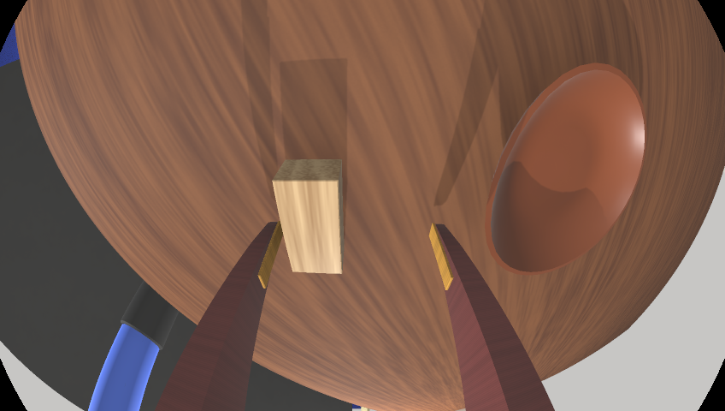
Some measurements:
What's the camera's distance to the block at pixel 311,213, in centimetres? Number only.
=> 10.0
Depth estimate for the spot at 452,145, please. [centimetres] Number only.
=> 10.5
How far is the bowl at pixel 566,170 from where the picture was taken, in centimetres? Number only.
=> 10.5
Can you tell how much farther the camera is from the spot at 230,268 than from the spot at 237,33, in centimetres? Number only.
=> 7.9
